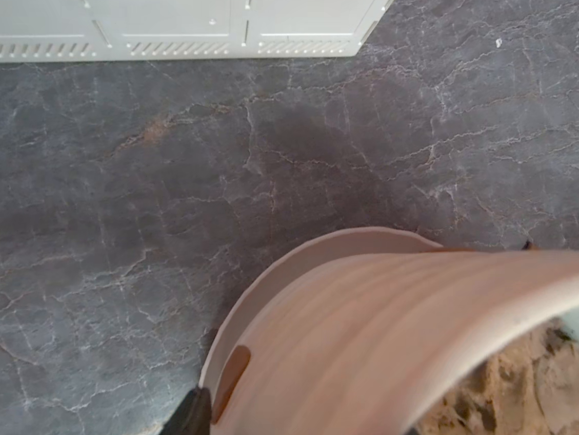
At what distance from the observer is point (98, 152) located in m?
0.212

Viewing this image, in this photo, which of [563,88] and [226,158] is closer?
[226,158]

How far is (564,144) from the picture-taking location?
28.0 cm

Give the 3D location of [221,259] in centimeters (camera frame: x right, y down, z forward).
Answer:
(-4.3, 2.5, 22.2)

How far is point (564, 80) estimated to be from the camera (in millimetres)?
285

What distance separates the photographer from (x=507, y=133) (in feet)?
0.888

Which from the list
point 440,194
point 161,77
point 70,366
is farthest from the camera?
point 440,194

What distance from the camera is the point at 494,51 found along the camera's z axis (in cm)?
27.4

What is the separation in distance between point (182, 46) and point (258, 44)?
0.047m

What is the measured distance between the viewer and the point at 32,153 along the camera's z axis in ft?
0.673

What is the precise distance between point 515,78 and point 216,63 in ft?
0.773

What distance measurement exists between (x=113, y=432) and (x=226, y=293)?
97 mm

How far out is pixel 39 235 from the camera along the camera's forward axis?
0.203 meters

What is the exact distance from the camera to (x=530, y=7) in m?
0.284

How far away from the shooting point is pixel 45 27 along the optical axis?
0.180 m

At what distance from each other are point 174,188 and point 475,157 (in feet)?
0.725

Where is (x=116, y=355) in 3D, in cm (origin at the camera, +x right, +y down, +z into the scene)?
(-10.3, 7.7, 20.7)

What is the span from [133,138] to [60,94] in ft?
0.162

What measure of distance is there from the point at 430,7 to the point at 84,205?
0.281 meters

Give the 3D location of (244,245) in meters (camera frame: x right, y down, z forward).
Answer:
(-0.029, 0.017, 0.225)

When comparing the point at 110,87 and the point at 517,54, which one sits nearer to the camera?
the point at 110,87

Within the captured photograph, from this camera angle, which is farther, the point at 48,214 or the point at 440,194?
the point at 440,194

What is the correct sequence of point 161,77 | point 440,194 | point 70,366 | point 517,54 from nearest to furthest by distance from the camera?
point 70,366 < point 161,77 < point 440,194 < point 517,54
